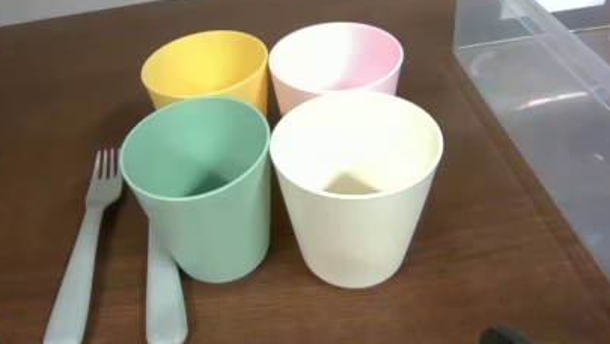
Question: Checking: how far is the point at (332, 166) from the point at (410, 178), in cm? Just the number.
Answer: 4.6

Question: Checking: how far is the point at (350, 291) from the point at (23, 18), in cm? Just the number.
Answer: 54.6

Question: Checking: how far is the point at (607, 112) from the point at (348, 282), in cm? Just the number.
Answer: 14.3

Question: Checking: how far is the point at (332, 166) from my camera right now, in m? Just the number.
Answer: 0.281

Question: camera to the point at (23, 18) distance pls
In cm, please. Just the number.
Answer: 57.3

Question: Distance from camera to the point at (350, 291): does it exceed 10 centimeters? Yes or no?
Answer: Yes

